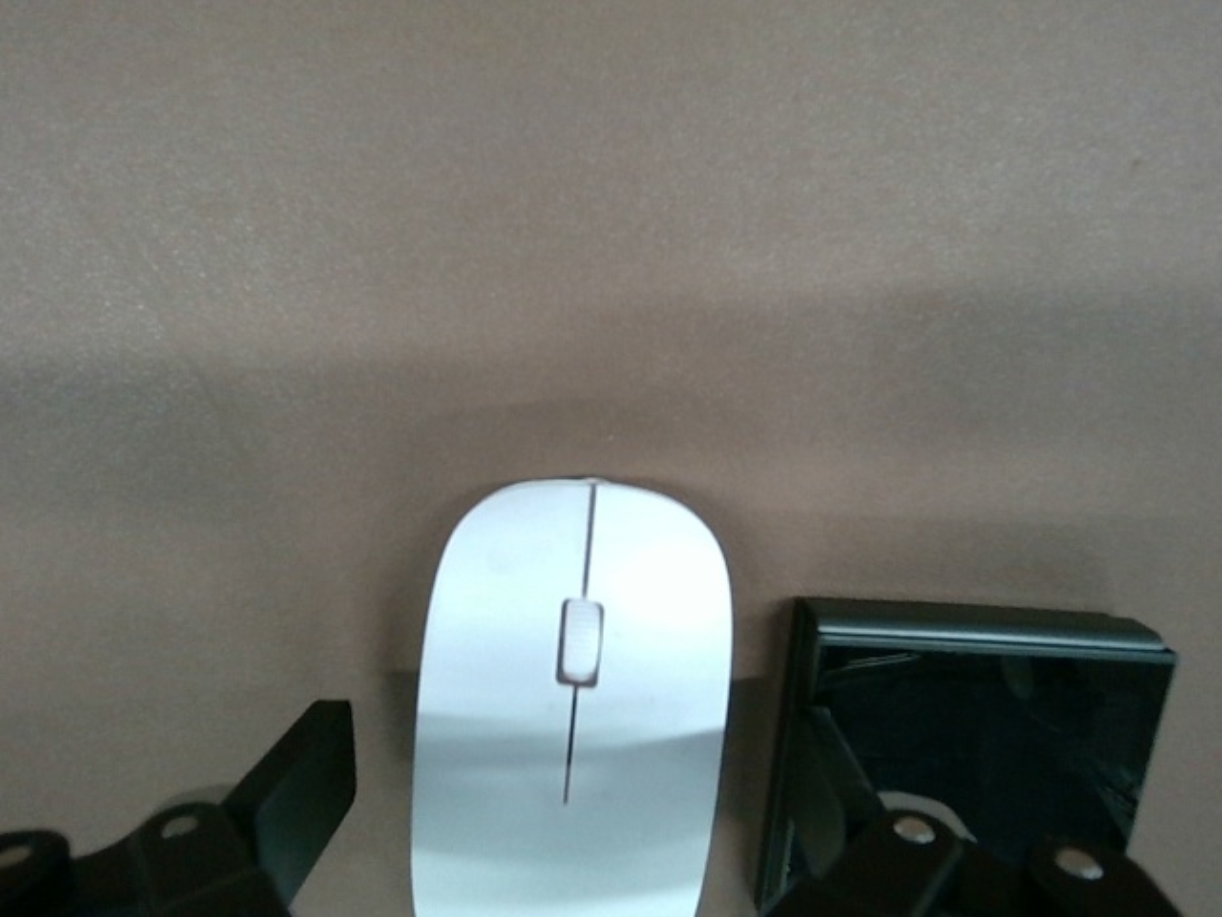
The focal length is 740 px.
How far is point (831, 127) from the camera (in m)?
0.133
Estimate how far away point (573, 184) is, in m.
0.134
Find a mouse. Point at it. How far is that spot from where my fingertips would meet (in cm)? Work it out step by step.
Where the fingertips would meet: pixel (570, 746), depth ~ 16.4 cm
Mouse: pixel (575, 696), depth ~ 13.1 cm
Forward = object depth - fingertip depth = 13.1 - 16.4 = -3.3 cm
Right of the fingertips ~ 0.3 cm
Down from the fingertips ~ -2.1 cm
Total distance = sqrt(forward**2 + right**2 + down**2) = sqrt((-3.3)**2 + 0.3**2 + (-2.1)**2) = 3.9 cm
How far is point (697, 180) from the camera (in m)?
0.135
